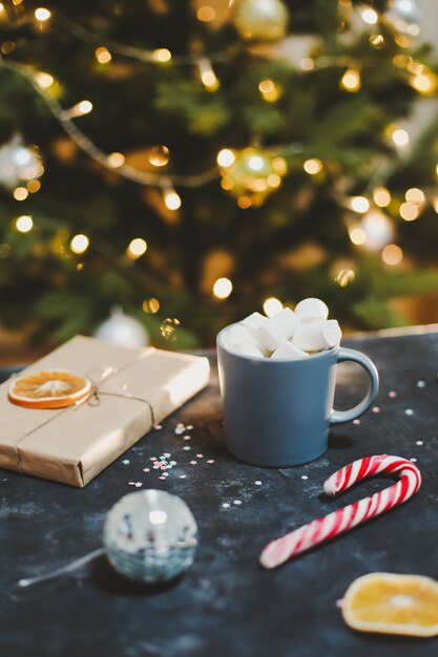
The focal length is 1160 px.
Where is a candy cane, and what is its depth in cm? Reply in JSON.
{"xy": [349, 511], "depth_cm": 76.7}
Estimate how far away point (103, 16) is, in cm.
158.8
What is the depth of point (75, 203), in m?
1.680
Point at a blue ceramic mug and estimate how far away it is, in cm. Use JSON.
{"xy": [285, 404], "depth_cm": 83.0}
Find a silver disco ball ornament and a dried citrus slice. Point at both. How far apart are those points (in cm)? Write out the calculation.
Silver disco ball ornament: pixel (150, 535), depth ~ 71.9 cm
Dried citrus slice: pixel (48, 389), depth ~ 89.0 cm
Difference in the image plane ~ 12.0 cm
Depth difference = 89.0 - 71.9 = 17.1 cm
Distance = sqrt(difference in the image plane**2 + depth difference**2) = sqrt(12.0**2 + 17.1**2) = 20.9 cm
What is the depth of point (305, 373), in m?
0.822
